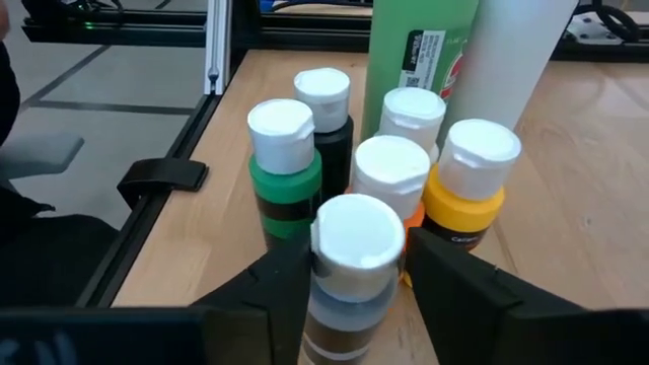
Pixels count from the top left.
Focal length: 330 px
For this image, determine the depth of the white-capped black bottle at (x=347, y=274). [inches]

3.5 in

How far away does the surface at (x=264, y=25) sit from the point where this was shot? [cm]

42.3 cm

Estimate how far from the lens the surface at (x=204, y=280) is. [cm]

19.1 cm

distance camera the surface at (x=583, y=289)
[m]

0.189 m

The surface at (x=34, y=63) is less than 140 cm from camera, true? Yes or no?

no

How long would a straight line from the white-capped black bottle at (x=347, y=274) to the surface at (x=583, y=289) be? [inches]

7.0 in

